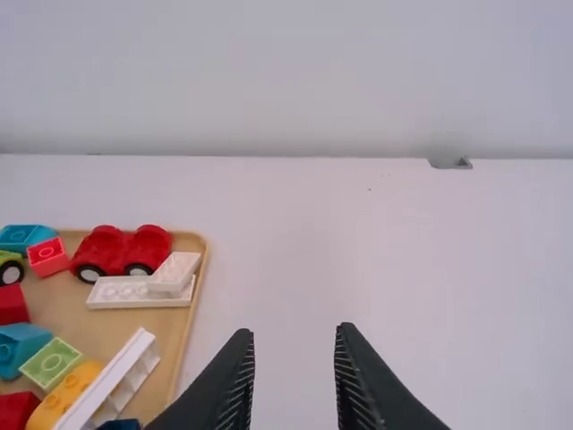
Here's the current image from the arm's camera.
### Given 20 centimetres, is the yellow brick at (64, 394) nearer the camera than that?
no

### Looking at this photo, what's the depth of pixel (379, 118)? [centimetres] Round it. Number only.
55

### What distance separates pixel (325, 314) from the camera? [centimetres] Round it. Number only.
34

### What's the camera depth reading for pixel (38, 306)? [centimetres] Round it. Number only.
33

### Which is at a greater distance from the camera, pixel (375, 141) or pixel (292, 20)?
pixel (375, 141)

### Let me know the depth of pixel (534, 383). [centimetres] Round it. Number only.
29

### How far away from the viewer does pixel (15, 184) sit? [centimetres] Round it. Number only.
49

